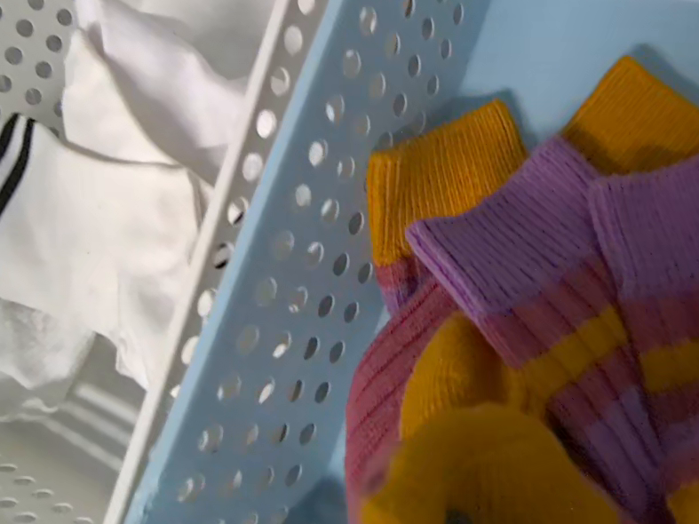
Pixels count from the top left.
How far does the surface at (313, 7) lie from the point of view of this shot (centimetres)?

Approximately 19.9 centimetres

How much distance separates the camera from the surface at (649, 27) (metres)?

Approximately 0.210 metres

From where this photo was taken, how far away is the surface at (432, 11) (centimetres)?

Approximately 21.7 centimetres

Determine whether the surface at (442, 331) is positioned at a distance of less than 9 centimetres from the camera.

No

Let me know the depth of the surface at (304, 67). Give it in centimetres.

Approximately 18.5 centimetres

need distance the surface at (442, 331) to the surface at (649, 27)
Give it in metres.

Approximately 0.139 metres

